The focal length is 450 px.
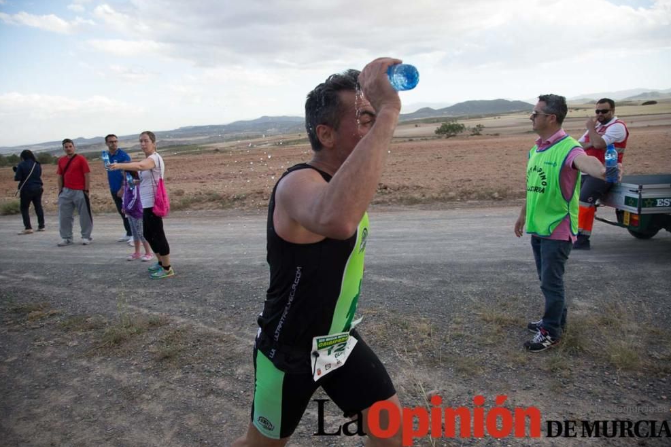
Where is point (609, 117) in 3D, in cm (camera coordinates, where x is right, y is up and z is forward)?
(416, 161, 681)

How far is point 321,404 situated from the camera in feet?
9.55

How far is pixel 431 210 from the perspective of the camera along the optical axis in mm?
10569

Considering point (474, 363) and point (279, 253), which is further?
point (474, 363)

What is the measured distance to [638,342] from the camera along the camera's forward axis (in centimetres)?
394

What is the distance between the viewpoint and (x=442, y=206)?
10.9 meters

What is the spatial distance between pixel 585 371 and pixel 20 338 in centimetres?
551

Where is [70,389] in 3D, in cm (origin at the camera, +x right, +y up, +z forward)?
(-224, -140, 378)

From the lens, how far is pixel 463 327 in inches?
174

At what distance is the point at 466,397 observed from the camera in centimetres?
334

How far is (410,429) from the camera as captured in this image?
9.52ft

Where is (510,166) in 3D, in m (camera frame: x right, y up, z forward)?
(7.65, 2.51, 19.58)

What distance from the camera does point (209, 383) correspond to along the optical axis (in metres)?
3.73

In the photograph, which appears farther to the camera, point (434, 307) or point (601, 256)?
point (601, 256)

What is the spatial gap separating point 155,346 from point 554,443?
139 inches

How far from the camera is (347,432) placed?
9.55 ft

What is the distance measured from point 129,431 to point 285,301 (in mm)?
2165

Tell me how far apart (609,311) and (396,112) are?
4.12m

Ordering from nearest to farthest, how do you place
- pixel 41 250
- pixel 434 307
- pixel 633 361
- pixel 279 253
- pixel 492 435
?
1. pixel 279 253
2. pixel 492 435
3. pixel 633 361
4. pixel 434 307
5. pixel 41 250

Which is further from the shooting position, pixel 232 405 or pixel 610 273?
pixel 610 273

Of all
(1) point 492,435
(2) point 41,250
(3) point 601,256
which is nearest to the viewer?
(1) point 492,435

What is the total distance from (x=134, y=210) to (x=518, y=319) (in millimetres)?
5655

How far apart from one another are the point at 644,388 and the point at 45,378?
194 inches
